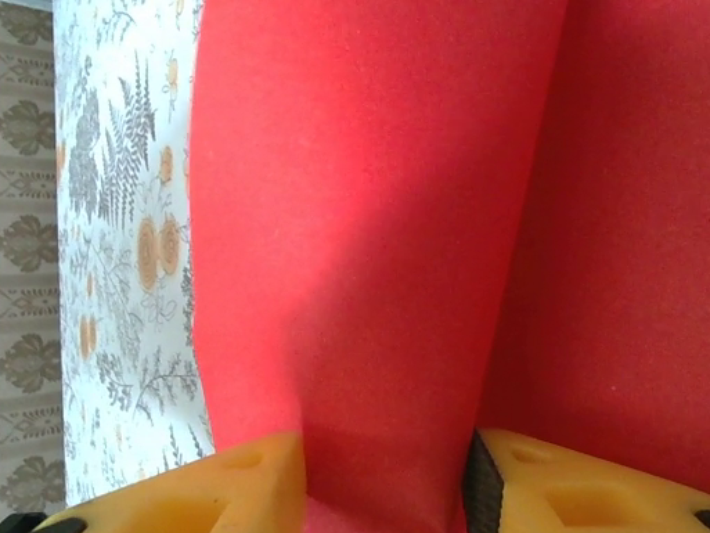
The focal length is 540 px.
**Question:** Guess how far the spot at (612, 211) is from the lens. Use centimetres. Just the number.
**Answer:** 8.1

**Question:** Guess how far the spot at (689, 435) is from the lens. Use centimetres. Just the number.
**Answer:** 7.3

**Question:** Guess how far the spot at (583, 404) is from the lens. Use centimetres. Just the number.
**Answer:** 8.6

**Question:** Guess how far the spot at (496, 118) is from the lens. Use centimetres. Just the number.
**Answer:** 6.9

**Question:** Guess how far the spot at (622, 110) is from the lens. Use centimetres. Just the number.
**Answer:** 7.9

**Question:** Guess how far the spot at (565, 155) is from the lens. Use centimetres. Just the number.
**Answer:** 8.7

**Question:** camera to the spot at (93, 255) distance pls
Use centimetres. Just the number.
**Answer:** 42.6

